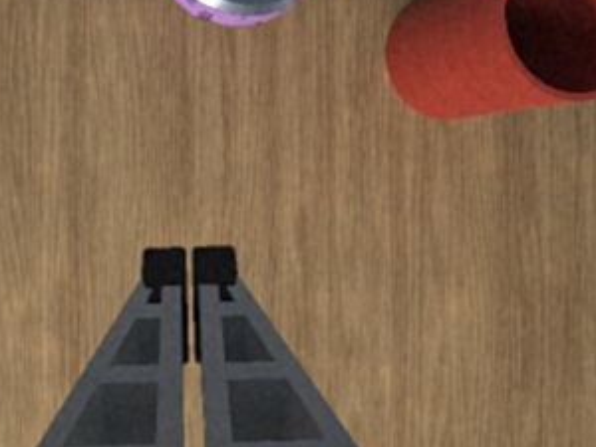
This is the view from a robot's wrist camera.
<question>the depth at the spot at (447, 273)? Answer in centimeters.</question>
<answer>40.7 centimetres</answer>
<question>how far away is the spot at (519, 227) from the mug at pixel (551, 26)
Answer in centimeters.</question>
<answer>11.1 centimetres</answer>
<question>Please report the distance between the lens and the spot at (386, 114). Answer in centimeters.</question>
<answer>39.0 centimetres</answer>
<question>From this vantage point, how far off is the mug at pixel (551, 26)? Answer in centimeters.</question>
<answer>36.6 centimetres</answer>
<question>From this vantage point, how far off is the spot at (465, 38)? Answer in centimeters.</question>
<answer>31.6 centimetres</answer>
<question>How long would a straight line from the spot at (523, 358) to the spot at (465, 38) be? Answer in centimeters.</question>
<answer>19.2 centimetres</answer>
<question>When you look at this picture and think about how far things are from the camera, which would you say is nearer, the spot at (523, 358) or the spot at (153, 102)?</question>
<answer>the spot at (153, 102)</answer>
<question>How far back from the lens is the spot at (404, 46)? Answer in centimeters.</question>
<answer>36.7 centimetres</answer>
